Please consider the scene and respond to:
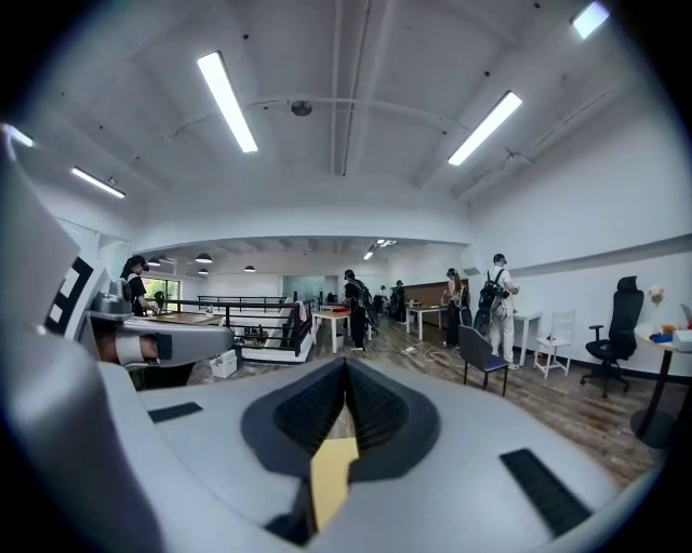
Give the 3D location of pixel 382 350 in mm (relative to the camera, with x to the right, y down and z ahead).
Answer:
(686, 1499, 3138)

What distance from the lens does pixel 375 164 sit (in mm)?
2765

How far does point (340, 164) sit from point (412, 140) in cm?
135.4

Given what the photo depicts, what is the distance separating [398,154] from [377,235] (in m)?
1.567

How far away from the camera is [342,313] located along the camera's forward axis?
3.412 meters

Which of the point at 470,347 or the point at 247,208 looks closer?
the point at 470,347

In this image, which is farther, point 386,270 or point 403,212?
point 386,270

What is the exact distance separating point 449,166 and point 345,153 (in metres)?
2.012

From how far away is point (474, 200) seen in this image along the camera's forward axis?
2.996 m

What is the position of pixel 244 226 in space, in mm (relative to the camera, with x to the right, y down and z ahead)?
(-1921, -950, 2648)

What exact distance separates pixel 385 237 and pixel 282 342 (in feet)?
9.524

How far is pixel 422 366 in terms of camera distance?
227.2 cm

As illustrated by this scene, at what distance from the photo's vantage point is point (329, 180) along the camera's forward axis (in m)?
2.905

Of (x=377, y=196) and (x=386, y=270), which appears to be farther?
(x=386, y=270)

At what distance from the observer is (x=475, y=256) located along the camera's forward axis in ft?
10.037

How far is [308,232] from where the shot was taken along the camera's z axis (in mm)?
2774

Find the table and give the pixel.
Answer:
(331, 475)

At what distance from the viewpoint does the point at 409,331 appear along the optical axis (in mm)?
4673
